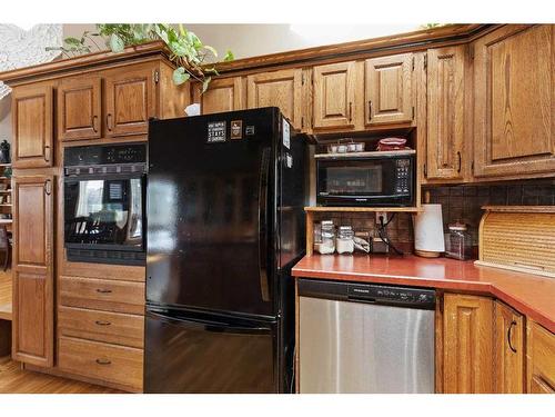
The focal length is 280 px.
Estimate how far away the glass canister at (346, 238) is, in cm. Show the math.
Edge pixels: (345, 225), (345, 254)
Physical span: about 19.3 cm
Span in the image = 254 - 225 = 29 px
Distance from the camera = focal length * physical span / span in the image = 280 * 19.3 / 29 = 186.3 cm
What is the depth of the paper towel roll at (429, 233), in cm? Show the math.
Edge pixels: (429, 203), (429, 256)
Physical span: about 33.2 cm
Span in the image = 256 - 203 = 53 px
Distance from the camera = focal length * physical span / span in the image = 280 * 33.2 / 53 = 175.4 cm
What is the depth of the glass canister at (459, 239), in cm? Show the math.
Edge pixels: (457, 222), (458, 259)
Physical span: about 22.7 cm
Span in the image = sqrt((458 - 457)^2 + (259 - 222)^2) = 37 px
Distance from the camera = focal length * physical span / span in the image = 280 * 22.7 / 37 = 171.8 cm
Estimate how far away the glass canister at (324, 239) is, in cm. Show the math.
Edge pixels: (324, 220), (324, 254)
Physical span: about 23.0 cm
Span in the image = 254 - 220 = 34 px
Distance from the camera = focal length * physical span / span in the image = 280 * 23.0 / 34 = 189.4 cm
